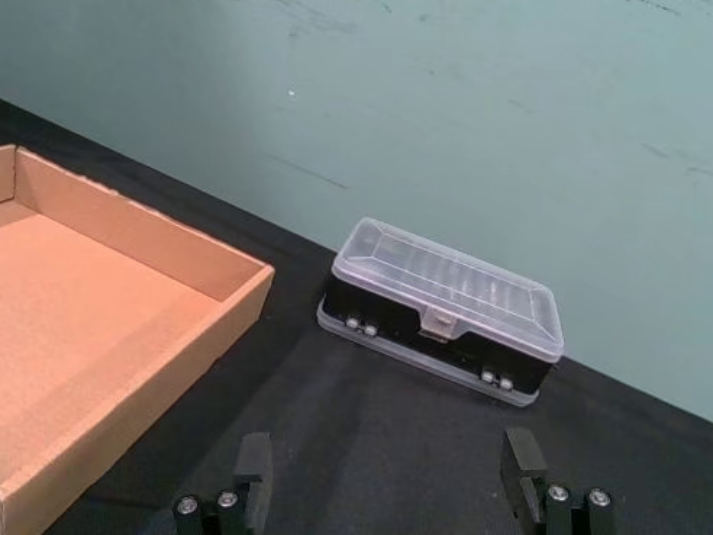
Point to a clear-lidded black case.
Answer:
[442, 308]

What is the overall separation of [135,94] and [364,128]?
0.345 m

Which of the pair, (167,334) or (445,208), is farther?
(445,208)

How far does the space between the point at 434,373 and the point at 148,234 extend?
20.8cm

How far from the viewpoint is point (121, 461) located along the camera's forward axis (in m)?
0.246

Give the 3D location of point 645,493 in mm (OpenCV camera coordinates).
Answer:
(176, 138, 352)

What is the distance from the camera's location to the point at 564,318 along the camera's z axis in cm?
72.2

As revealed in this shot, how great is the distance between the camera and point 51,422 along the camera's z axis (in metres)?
0.249

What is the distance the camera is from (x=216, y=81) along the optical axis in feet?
2.467

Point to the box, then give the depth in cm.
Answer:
[128, 418], 23.6 cm

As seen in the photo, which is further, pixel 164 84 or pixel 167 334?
pixel 164 84

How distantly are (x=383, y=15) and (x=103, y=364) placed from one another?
1.719ft

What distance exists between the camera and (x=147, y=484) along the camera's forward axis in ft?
0.793

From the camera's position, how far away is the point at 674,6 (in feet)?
1.840

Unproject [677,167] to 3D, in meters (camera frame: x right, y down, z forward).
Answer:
(0.344, -0.108, 0.614)

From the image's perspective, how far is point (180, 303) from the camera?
35.3 centimetres

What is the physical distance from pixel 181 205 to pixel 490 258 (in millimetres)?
409

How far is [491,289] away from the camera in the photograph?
404 mm

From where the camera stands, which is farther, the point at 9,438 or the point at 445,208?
the point at 445,208
